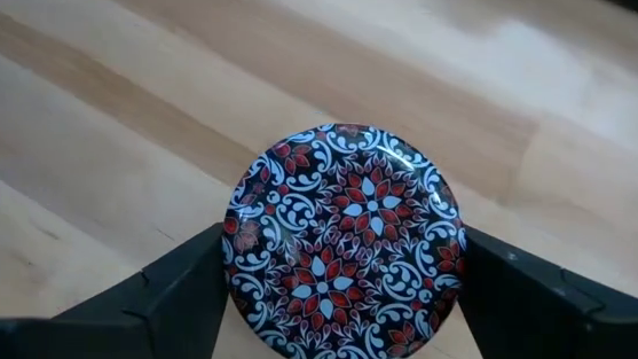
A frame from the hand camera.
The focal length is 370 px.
What distance is the spot at pixel <296, 252> from the camera at?
A: 178 mm
B: 90 mm
Answer:
B
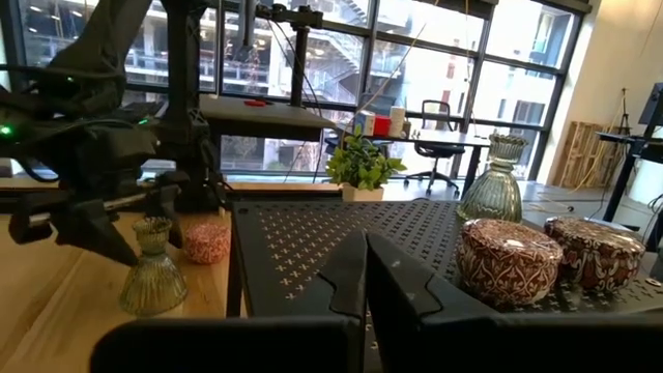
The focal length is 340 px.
What distance is the spot at pixel <304, 39> from the camera at?
A: 1370 mm
B: 4218 mm
C: 2403 mm
Answer:
A
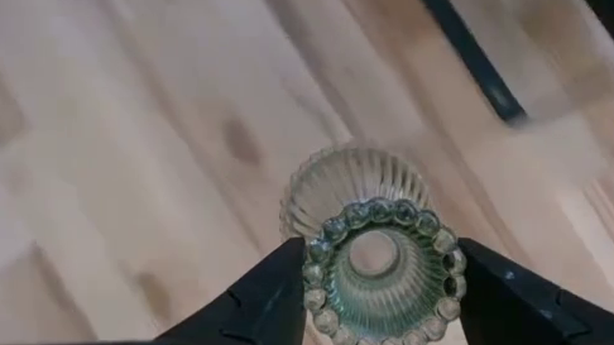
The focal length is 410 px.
What distance is the spot at pixel <273, 106> from the camera at?
A: 268 mm
B: 502 mm
Answer:
A
